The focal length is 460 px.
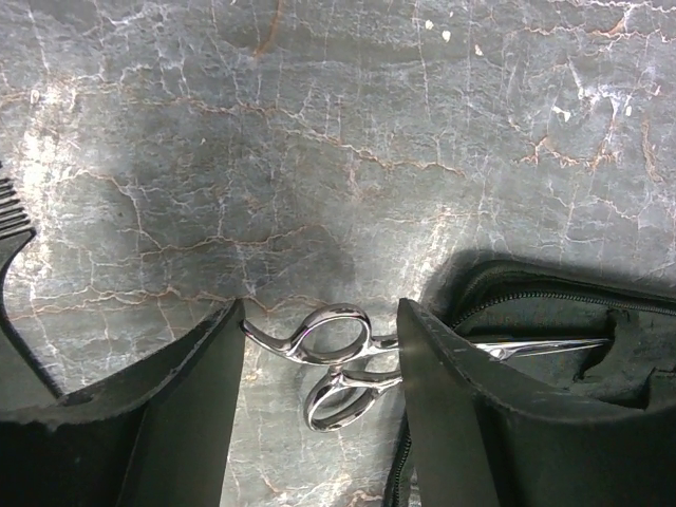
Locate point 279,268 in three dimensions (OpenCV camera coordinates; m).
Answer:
(-0.020, 0.005, 0.152)

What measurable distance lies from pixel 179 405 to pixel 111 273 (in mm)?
69

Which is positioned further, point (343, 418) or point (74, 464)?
point (343, 418)

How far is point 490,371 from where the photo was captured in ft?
0.29

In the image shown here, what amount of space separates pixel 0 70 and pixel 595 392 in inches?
10.10

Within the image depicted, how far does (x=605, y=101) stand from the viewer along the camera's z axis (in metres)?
0.18

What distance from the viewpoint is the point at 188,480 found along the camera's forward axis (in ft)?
0.28

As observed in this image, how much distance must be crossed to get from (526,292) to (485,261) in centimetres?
1.8

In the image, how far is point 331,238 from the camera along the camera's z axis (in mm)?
155

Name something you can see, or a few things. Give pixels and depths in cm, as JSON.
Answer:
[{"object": "scissors", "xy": [365, 336], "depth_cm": 17.0}, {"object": "tabletop", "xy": [400, 158], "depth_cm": 15.6}, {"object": "pouch", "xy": [612, 349], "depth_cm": 20.6}]

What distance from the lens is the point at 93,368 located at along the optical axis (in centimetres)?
14.0

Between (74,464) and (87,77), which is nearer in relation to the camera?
(74,464)

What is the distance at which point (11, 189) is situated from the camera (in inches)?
4.67

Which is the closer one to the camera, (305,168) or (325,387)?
(305,168)

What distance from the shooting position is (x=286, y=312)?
15.8 cm

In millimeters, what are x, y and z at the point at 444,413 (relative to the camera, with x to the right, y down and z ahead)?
(22, 33, 93)

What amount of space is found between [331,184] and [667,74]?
14.8cm

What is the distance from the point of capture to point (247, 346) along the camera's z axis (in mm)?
156
